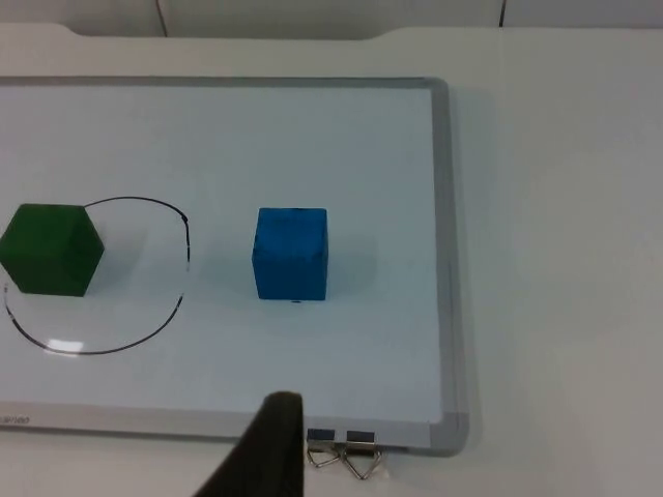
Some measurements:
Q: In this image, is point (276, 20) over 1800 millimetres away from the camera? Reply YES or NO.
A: NO
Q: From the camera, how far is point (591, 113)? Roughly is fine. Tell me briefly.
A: Roughly 596 millimetres from the viewpoint.
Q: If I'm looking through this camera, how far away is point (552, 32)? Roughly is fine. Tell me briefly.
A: Roughly 686 millimetres.
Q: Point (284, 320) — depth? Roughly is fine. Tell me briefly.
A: About 459 millimetres.
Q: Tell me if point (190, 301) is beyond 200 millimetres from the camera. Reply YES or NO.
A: YES
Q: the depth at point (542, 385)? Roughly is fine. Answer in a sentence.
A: It's 419 millimetres away.
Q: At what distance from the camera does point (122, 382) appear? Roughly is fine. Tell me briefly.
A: About 435 millimetres.
